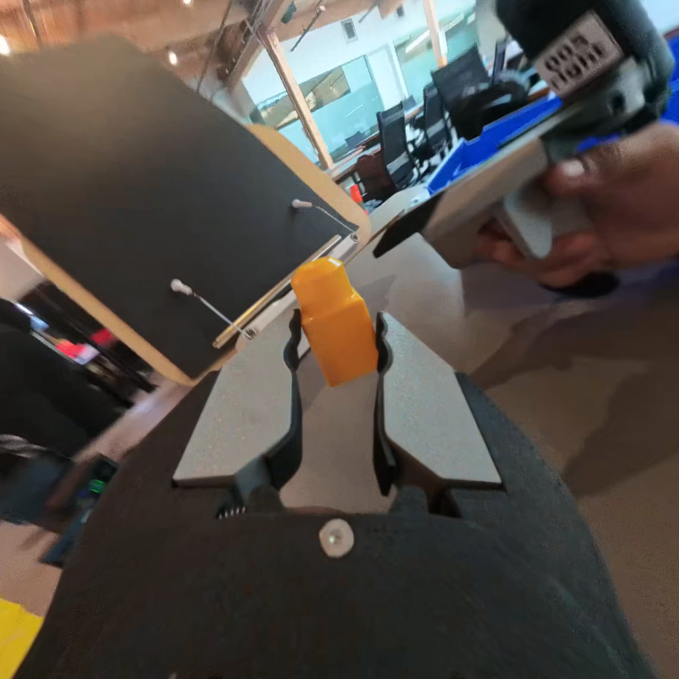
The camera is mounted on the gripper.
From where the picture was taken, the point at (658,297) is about 20.5 cm away.
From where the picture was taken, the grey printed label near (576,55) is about 17.0 cm away.
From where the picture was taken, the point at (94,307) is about 25.7 cm away.
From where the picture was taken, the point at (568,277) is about 19.7 cm away.
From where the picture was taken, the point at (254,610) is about 4.2 cm away.
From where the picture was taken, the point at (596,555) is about 5.1 cm away.
